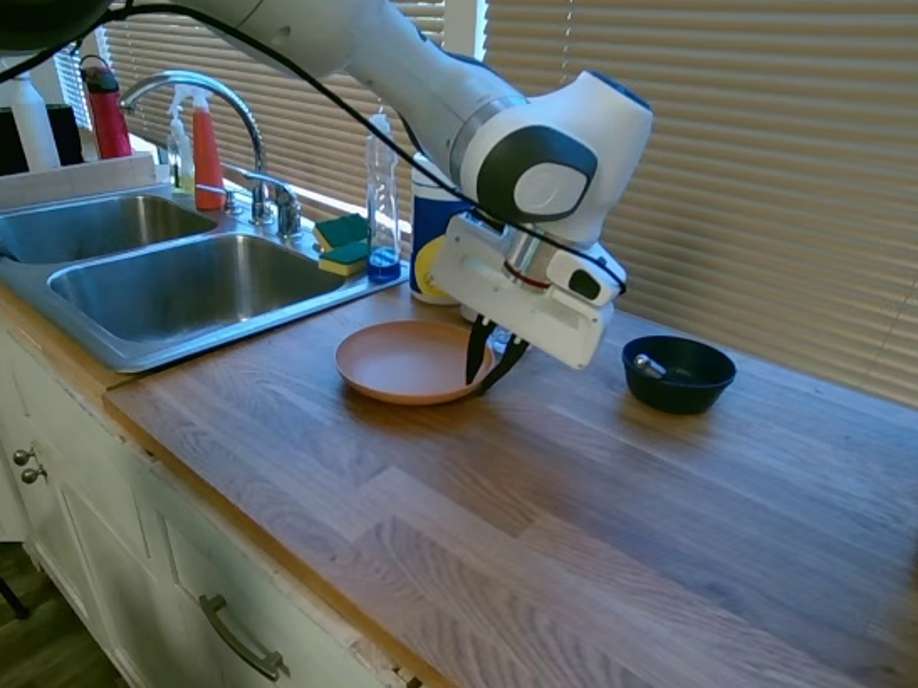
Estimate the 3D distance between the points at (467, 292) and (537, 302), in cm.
7.7
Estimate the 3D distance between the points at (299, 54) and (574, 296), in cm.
34.8
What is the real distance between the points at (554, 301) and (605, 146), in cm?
15.8
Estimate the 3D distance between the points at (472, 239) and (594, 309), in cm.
14.4
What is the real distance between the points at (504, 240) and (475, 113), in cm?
14.2
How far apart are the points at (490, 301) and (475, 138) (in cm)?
19.9
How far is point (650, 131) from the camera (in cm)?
56.0
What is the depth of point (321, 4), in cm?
36.7
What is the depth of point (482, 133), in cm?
52.3
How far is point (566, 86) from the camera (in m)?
0.54
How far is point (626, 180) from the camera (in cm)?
58.1
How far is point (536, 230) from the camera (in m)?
0.61
